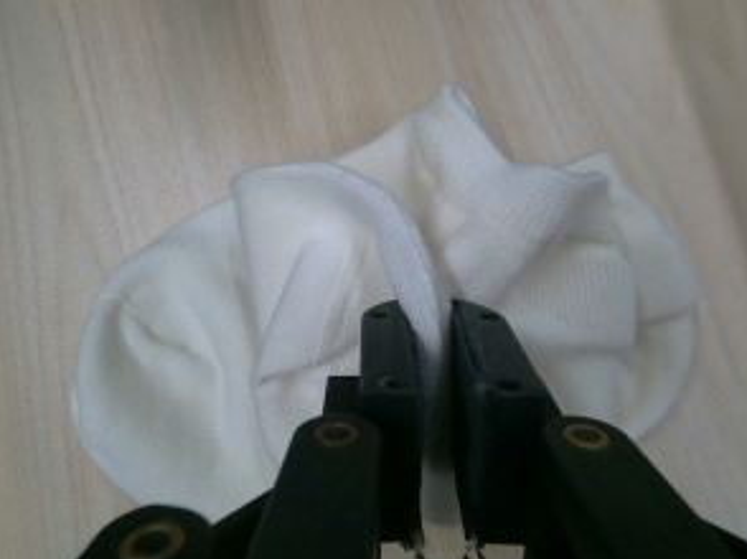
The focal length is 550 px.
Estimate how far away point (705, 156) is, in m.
0.15
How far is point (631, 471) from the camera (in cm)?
6.2
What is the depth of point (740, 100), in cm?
14.8
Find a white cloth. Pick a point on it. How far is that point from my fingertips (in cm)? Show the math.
Where the fingertips would meet: at (416, 337), depth ~ 11.2 cm
White cloth: at (196, 326), depth ~ 14.5 cm
Forward = object depth - fingertip depth = 14.5 - 11.2 = 3.3 cm
Right of the fingertips ~ -5.5 cm
Down from the fingertips ~ -0.1 cm
Distance = sqrt(forward**2 + right**2 + down**2) = sqrt(3.3**2 + (-5.5)**2 + (-0.1)**2) = 6.4 cm
